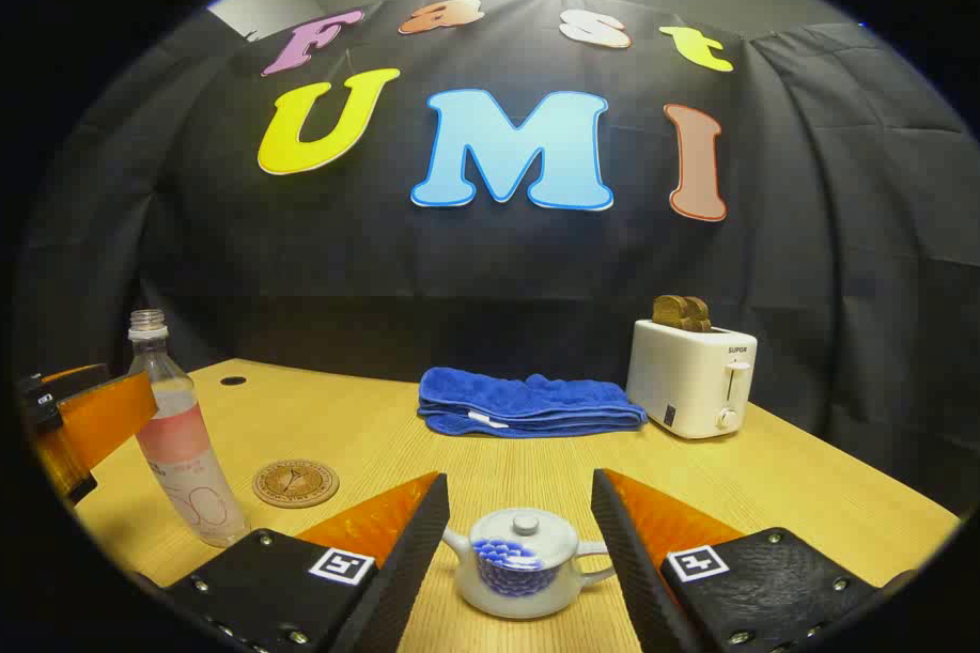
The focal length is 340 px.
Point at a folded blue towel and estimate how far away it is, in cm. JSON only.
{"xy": [527, 404], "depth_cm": 47.9}
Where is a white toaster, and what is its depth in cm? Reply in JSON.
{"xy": [694, 377], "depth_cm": 40.7}
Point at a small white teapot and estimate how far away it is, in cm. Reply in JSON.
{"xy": [523, 563], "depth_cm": 12.4}
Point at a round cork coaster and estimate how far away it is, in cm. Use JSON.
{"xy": [296, 482], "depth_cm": 24.9}
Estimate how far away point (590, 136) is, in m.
0.573
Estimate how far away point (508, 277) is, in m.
0.610
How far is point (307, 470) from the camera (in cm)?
27.3
